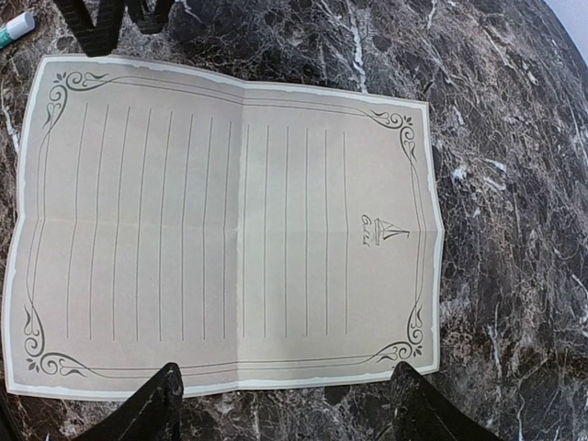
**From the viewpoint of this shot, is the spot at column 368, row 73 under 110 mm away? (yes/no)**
no

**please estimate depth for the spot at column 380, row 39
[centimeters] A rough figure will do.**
It's 21 cm away.

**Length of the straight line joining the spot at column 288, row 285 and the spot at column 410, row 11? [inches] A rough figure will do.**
Just about 10 in.

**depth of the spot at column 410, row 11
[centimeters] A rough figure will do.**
Roughly 22 cm.

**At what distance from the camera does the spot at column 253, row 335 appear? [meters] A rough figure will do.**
Around 0.17 m.

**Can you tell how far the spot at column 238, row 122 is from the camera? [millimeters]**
Depth: 188 mm.

